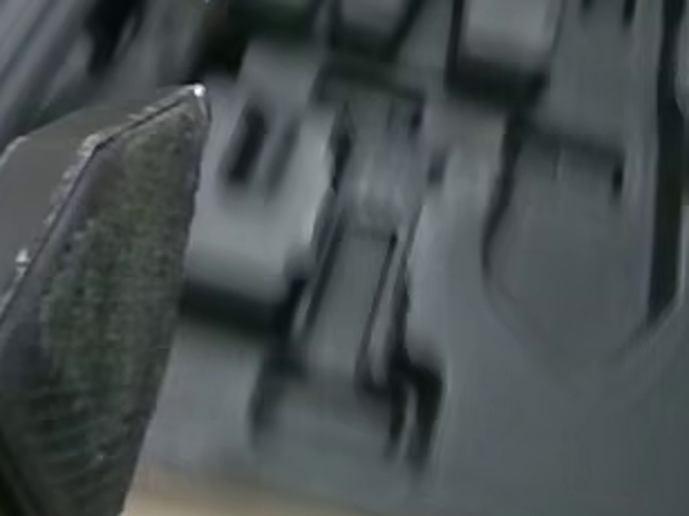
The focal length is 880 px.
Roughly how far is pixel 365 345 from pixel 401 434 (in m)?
0.017

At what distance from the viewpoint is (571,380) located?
15.9 centimetres

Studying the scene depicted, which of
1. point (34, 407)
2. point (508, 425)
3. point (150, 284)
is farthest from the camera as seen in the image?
point (508, 425)

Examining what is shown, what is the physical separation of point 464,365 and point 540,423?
17 millimetres

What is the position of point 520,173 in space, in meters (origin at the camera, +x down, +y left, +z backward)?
(-0.018, -0.037, -0.186)

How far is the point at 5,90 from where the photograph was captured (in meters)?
0.177

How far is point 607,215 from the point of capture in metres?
0.182

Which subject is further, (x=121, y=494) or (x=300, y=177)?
(x=300, y=177)

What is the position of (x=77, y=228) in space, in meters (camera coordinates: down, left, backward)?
(-0.002, 0.020, -0.070)

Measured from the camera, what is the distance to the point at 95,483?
0.075m

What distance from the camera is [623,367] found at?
16.2 centimetres

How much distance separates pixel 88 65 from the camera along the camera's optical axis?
182mm

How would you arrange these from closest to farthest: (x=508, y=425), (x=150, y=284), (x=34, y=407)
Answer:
(x=34, y=407) < (x=150, y=284) < (x=508, y=425)

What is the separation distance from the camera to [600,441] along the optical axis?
153 millimetres

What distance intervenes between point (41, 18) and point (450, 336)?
0.105m

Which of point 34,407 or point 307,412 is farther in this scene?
point 307,412

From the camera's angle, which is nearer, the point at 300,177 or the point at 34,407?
the point at 34,407

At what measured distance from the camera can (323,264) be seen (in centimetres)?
17.0

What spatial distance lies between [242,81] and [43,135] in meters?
0.112

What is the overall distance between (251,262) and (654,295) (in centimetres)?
7.9

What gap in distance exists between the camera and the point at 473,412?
0.516 feet

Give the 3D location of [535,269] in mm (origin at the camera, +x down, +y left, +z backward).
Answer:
(2, -38, -173)

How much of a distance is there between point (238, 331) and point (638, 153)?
3.72 inches
